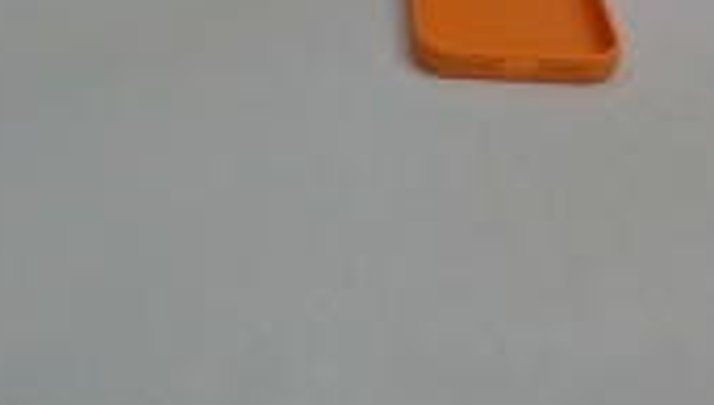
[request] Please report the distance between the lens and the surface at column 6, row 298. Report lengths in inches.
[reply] Somewhere near 9.3 in.
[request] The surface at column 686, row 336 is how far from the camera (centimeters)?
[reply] Approximately 24.0 cm.
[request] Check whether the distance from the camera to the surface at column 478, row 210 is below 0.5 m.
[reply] Yes.
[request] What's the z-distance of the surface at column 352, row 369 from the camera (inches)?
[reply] Around 8.9 in.
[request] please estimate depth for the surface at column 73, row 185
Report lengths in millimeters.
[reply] The camera is 271 mm from the surface at column 73, row 185.
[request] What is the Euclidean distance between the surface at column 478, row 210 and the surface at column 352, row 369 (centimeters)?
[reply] 7.0 cm or so.
